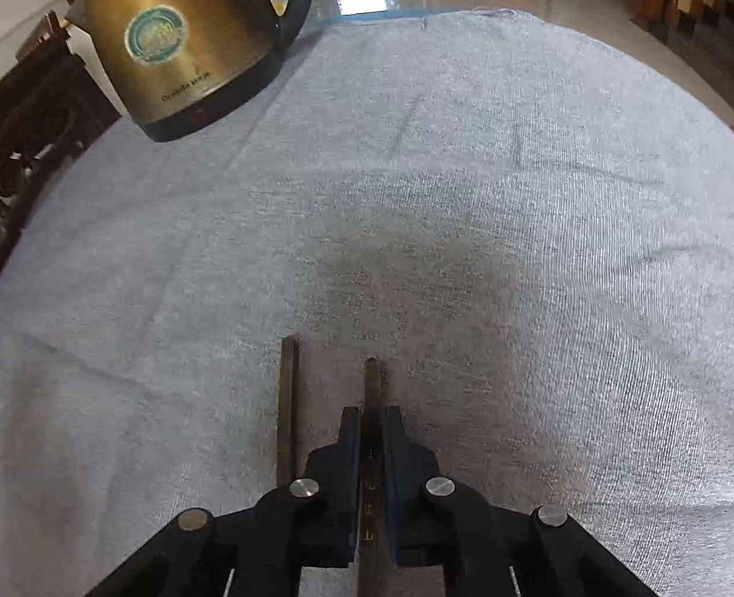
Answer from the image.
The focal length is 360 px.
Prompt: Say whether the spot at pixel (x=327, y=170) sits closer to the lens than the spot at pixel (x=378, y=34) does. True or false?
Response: True.

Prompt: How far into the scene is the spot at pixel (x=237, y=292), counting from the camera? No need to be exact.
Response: It's roughly 7 inches from the lens.

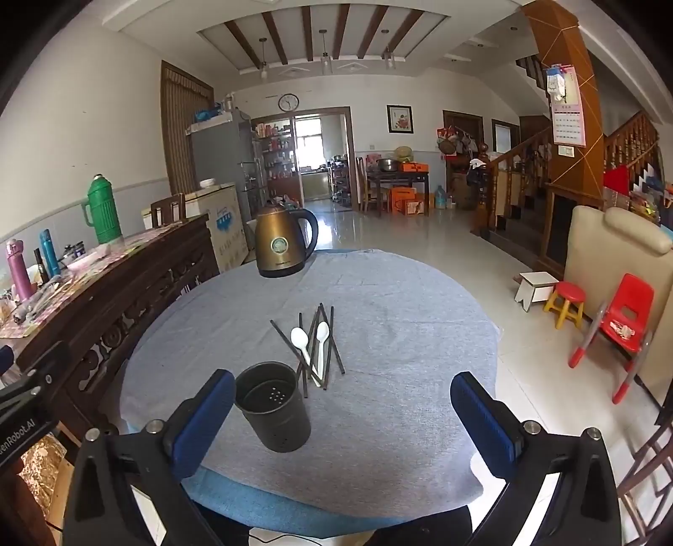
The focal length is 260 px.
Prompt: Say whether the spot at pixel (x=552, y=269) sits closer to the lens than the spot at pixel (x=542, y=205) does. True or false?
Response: True.

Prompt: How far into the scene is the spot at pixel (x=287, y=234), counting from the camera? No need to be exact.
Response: It's roughly 30 inches from the lens.

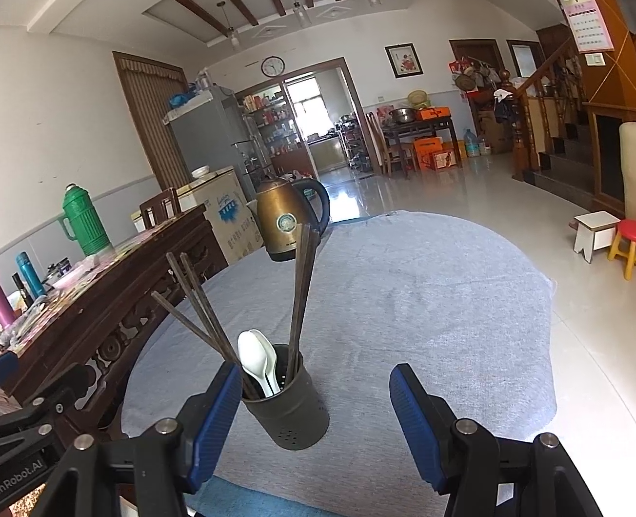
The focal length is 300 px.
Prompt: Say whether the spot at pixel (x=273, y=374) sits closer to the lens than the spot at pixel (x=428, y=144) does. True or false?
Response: True.

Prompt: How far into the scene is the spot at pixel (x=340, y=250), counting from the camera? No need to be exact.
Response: It's roughly 30 inches from the lens.

